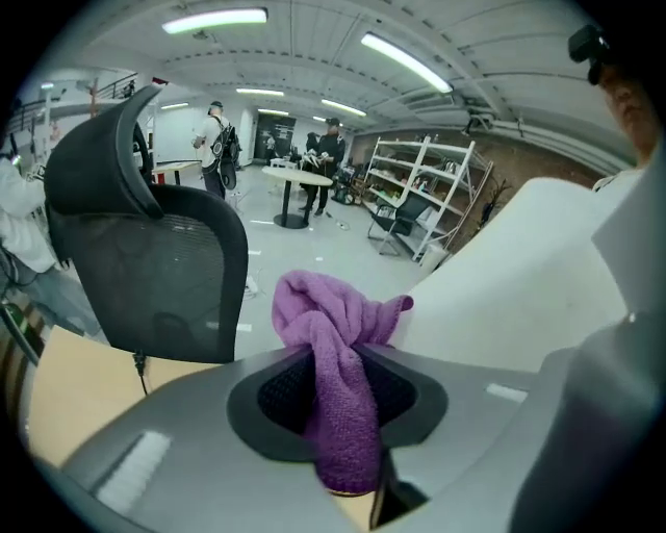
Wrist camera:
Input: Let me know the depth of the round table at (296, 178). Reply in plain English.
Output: 1.70 m, roughly.
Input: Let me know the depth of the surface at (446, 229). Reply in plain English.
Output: 2.41 m, roughly.
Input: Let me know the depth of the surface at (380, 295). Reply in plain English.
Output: 1.61 m, roughly.
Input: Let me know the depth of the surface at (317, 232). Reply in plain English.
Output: 2.36 m, roughly.
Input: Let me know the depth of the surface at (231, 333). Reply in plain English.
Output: 0.21 m, roughly.
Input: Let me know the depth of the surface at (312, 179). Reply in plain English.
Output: 1.88 m, roughly.
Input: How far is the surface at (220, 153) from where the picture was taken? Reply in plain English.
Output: I'd estimate 1.55 m.
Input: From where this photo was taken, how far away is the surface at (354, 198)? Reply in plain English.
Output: The surface at (354, 198) sits about 4.27 m away.
